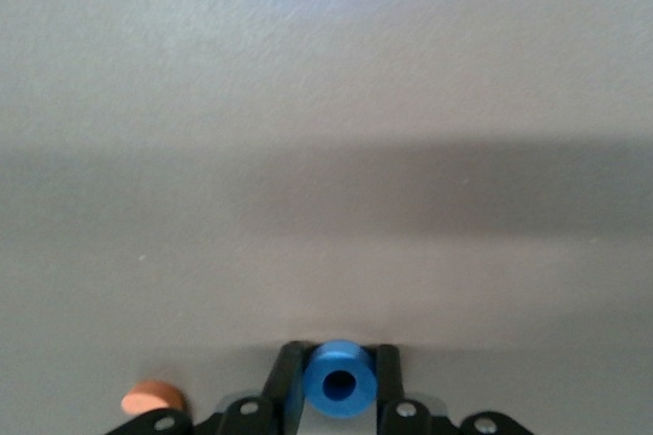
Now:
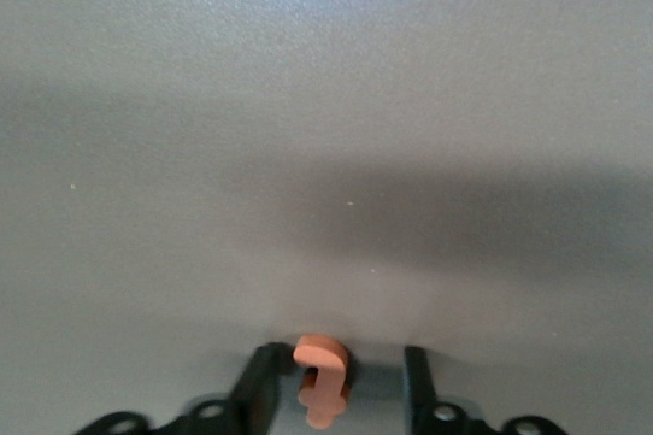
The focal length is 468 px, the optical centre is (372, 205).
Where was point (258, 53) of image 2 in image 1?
[25, 138]
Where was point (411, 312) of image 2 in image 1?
[223, 347]
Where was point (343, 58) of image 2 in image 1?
[99, 129]
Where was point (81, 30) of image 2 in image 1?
out of view
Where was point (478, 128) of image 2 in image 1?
[233, 170]
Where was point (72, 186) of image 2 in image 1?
out of view
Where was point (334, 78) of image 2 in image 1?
[96, 149]
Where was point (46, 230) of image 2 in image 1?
out of view
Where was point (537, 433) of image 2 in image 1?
on the gripper
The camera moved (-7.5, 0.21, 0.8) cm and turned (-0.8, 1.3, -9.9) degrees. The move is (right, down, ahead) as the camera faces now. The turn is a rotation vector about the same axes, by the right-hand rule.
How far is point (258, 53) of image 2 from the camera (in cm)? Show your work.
Same point in image 1: (25, 138)
Lens distortion: small
With the camera's turn undone = (25, 138) rotated by (0.8, -1.3, 9.9) degrees = (25, 69)
Disparity in x = 25 - 258 = -233 px
Pixels from centre = 25 - 372 = -347 px
Depth = (focal length * move right - pixels from centre * move ahead) / disparity = (468 * (-7.5) - (-347) * 0.8) / (-233) = (-3510 - (-277.6)) / (-233) = -3232.4 / (-233) = 13.9 cm
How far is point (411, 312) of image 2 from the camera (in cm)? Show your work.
Same point in image 1: (223, 347)
Lens distortion: small
With the camera's turn undone = (223, 347) rotated by (0.8, -1.3, 9.9) degrees = (190, 312)
Disparity in x = 190 - 411 = -221 px
Pixels from centre = 190 - 372 = -182 px
Depth = (focal length * move right - pixels from centre * move ahead) / disparity = (468 * (-7.5) - (-182) * 0.8) / (-221) = (-3510 - (-145.6)) / (-221) = -3364.4 / (-221) = 15.2 cm
